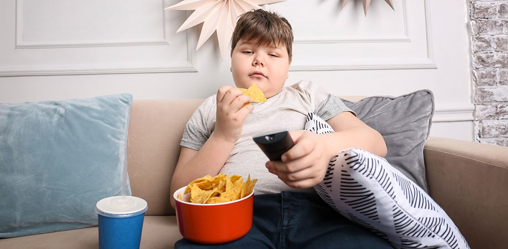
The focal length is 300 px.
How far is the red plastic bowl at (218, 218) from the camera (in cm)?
59.5
